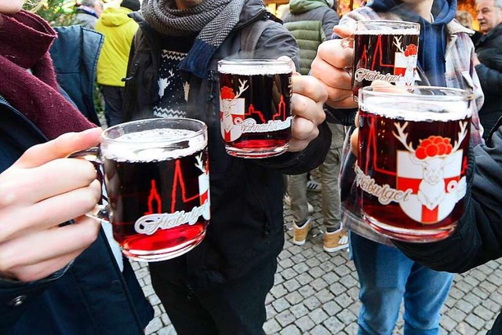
A grasp on the glass mug at 412,160 requires a jaw opening of about 7.0 cm.
Seen from the camera, the glass mug at 412,160 lies at a depth of 33.6 cm.
